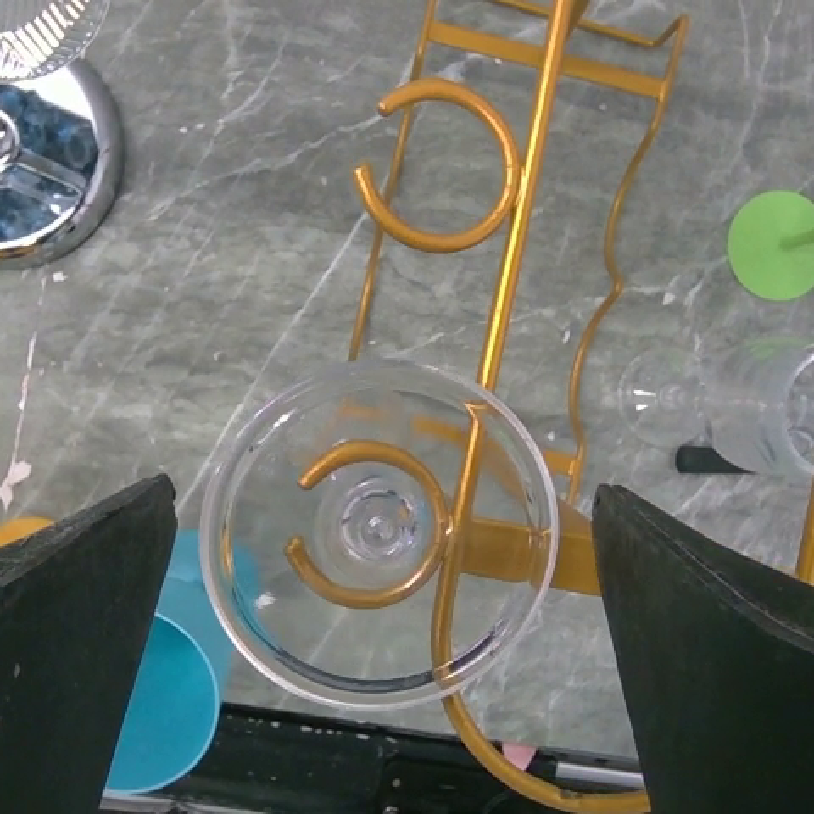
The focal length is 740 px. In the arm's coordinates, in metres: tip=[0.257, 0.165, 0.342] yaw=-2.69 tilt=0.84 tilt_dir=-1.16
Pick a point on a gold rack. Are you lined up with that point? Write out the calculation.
Gold rack: at (475, 546)
Going straight down, the gripper lands at: (378, 495)
Gap right in the image ~ 0.020 m
Gap up in the image ~ -0.011 m
Image right, in the arm's axes = (cos(yaw), sin(yaw)) = (cos(-2.69), sin(-2.69)) = (-0.900, -0.436)
Image up, in the arm's axes = (-sin(yaw), cos(yaw)) = (0.436, -0.900)
Move = gap right * image right + gap up * image up = 0.020 * (-0.900, -0.436) + (-0.011) * (0.436, -0.900) = (-0.023, 0.001) m
Target = tip + move = (0.257, 0.165) + (-0.023, 0.001) = (0.234, 0.166) m
Length of the move = sqrt((-0.023)**2 + 0.001**2) = 0.023 m
Lined up (within 0.02 m)? 0.023 >= 0.02, so no
